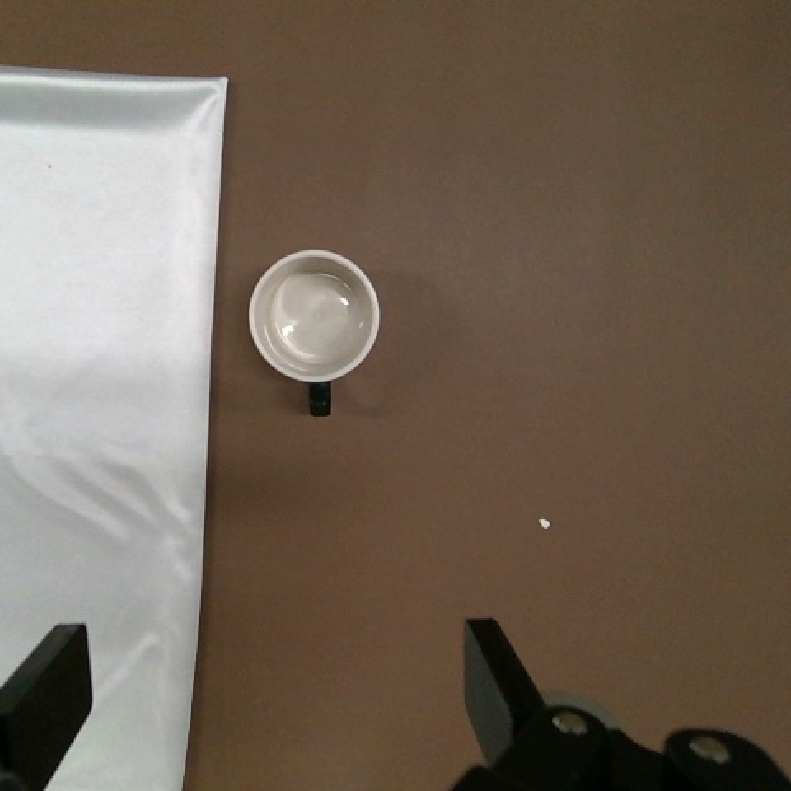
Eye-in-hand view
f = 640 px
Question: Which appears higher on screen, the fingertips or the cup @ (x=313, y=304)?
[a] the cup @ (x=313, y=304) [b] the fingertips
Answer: a

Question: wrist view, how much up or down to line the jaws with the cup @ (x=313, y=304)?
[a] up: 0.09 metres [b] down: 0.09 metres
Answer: a

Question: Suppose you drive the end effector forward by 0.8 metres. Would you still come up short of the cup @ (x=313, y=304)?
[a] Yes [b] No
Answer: b

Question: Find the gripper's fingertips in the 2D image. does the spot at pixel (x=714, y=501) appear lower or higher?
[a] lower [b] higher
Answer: b

